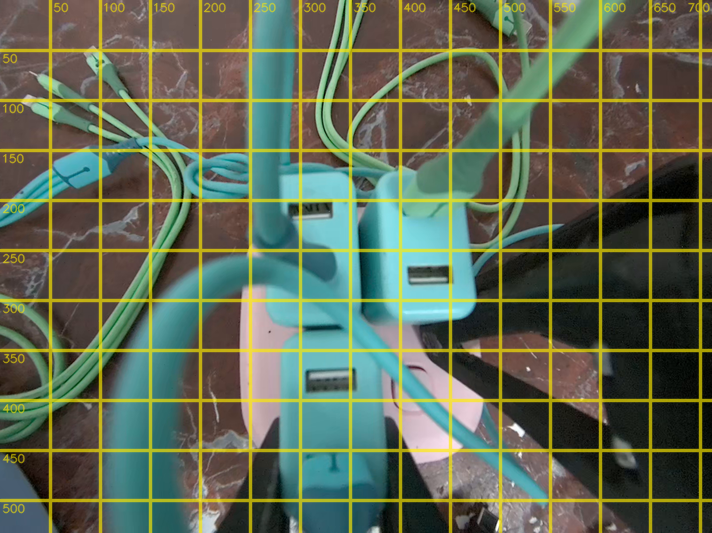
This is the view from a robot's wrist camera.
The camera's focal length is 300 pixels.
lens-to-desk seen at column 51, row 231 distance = 15.2 cm
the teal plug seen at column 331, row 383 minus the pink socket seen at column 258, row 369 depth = -4.2 cm
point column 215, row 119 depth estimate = 17.0 cm
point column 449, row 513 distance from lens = 14.1 cm
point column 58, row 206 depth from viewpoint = 15.5 cm
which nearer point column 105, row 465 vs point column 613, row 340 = point column 613, row 340
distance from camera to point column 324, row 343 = 7.5 cm
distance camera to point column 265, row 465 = 7.1 cm
